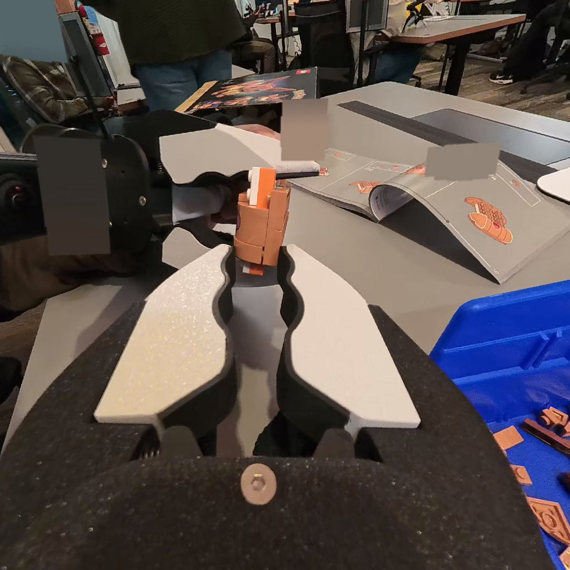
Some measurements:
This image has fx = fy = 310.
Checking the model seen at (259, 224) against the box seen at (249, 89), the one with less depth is the model.
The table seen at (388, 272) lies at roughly 11.8 inches from the camera.
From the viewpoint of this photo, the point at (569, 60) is 119.1 inches away.
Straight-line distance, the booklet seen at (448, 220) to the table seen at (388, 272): 2.7 inches.
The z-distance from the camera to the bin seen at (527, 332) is 6.0 inches.
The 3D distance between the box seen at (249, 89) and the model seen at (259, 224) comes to 22.9 inches.
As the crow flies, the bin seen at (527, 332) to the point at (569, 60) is 172.4 inches.
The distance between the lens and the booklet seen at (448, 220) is 11.5 inches.
